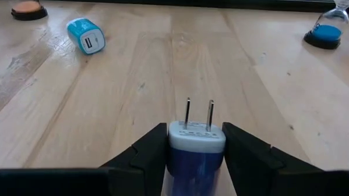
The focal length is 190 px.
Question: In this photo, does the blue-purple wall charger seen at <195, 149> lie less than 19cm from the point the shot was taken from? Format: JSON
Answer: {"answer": true}

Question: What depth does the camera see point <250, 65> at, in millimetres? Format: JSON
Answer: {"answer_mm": 222}

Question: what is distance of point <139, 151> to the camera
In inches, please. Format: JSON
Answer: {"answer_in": 2.7}

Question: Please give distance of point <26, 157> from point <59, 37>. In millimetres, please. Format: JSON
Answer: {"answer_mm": 182}

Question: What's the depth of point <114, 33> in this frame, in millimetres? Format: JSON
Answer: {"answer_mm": 268}

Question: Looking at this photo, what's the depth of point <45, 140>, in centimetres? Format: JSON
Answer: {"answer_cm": 13.5}

